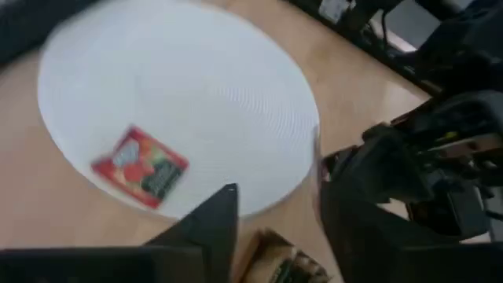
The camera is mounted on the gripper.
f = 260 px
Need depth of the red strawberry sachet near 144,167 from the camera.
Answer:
~27.6 centimetres.
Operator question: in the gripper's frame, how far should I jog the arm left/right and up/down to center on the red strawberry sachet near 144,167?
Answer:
Left: 13.0 centimetres, down: 6.3 centimetres.
